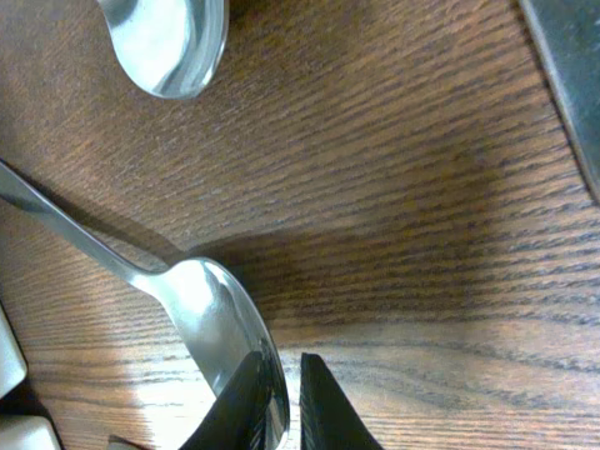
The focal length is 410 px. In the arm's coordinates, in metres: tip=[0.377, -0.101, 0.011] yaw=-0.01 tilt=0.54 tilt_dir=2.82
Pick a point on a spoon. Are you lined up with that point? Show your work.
Spoon: at (201, 295)
Spot straight below the gripper: (318, 331)
Gap right in the image ≈ -0.039 m
Gap up in the image ≈ 0.003 m
Image right, in the arm's axes = (cos(yaw), sin(yaw)) = (cos(-0.01), sin(-0.01)) = (1.000, -0.010)
Image up, in the arm's axes = (-sin(yaw), cos(yaw)) = (0.010, 1.000)
Move = gap right × image right + gap up × image up = -0.039 × (1.000, -0.010) + 0.003 × (0.010, 1.000) = (-0.039, 0.003) m
New position = tip + move = (0.377, -0.101) + (-0.039, 0.003) = (0.338, -0.098) m
Distance to move = √((-0.039)² + 0.003²) = 0.039 m
Lined up (within 0.02 m)? 0.039 ≥ 0.02, so no
